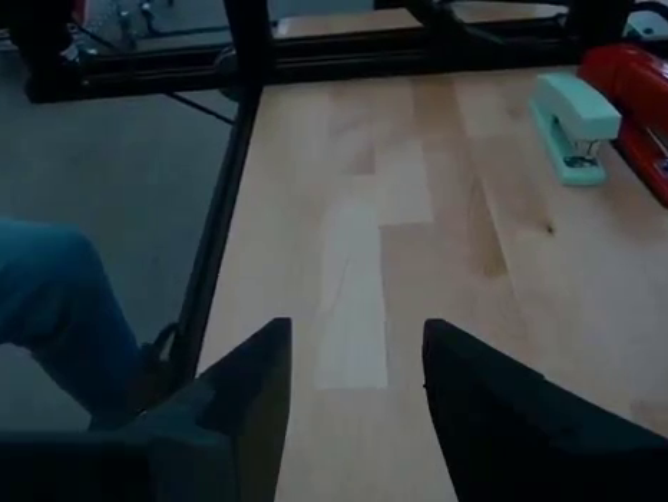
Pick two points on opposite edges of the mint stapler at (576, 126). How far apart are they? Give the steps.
True size ≈ 6.2 cm
Edges: (544, 140), (615, 110)
Size in the image = √((615 − 544)² + (140 − 110)²) = 77 px
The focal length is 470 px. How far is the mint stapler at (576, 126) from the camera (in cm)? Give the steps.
Distance from the camera = focal length × true size / size in the image = 470 × 6.2 / 77 = 37.8 cm
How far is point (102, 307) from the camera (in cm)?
63.1
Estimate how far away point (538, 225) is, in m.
0.34
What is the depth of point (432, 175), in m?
0.39
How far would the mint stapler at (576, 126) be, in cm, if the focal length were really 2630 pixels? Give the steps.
Distance from the camera = focal length × true size / size in the image = 2630 × 6.2 / 77 = 211.8 cm
